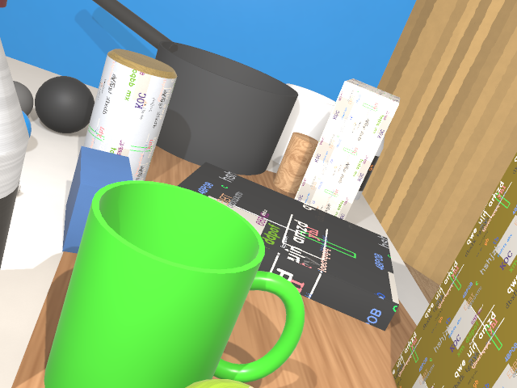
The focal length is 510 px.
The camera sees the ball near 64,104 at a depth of 539 millimeters.
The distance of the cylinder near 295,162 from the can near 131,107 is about 262 millimeters.
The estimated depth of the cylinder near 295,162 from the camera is 659 millimeters.
